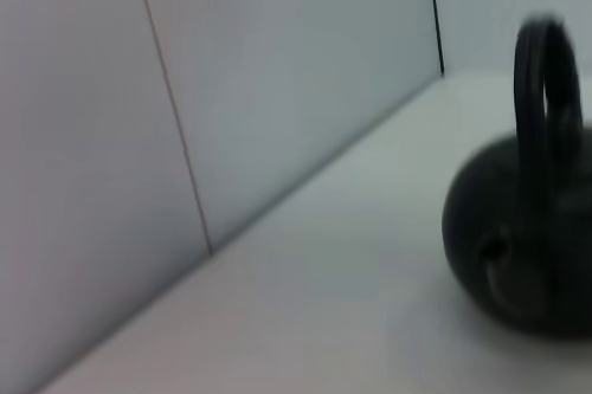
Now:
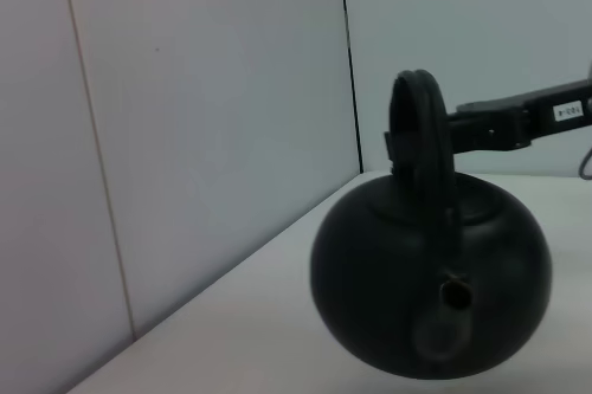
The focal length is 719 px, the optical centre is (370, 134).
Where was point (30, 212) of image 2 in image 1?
[88, 125]
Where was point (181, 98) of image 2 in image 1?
out of view
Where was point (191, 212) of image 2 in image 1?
[261, 120]
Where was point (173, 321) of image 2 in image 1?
[250, 234]
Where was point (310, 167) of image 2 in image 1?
[387, 69]
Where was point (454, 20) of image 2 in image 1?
out of view
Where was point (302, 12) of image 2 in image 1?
out of view
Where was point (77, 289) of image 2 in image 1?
[147, 204]
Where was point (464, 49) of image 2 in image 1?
out of view
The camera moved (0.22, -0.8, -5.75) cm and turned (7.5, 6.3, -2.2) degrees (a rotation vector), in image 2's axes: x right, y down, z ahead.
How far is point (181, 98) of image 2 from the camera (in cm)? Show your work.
Match in image 1: out of view, so can't triangulate
Depth ≈ 60.5 cm
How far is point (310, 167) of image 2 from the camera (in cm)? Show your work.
Match in image 1: (387, 69)
Lens distortion: small
With the camera's turn undone = (387, 69) rotated by (-7.5, -6.3, 2.2) degrees = (308, 162)
Shift in y = 162 - 167 = -5 px, too small to triangulate
Depth ≈ 80.2 cm
